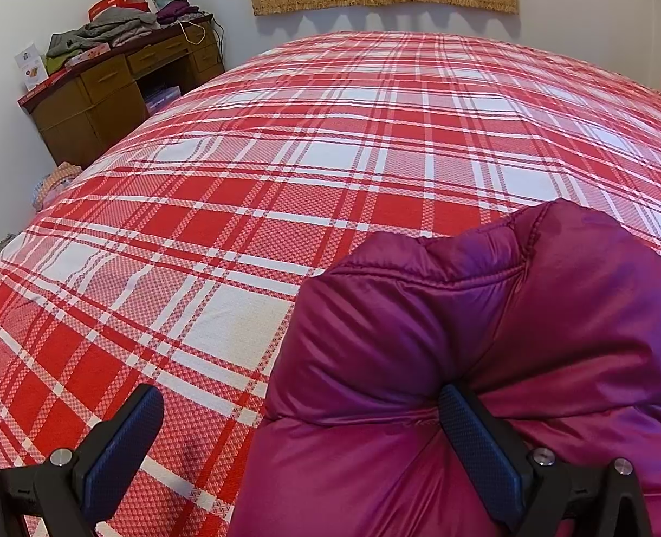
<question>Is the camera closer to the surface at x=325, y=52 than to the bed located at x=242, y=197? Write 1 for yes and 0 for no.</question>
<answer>0</answer>
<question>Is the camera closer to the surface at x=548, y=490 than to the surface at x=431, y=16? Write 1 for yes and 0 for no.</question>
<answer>1</answer>
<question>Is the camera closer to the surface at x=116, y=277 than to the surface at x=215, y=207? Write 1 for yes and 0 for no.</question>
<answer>1</answer>
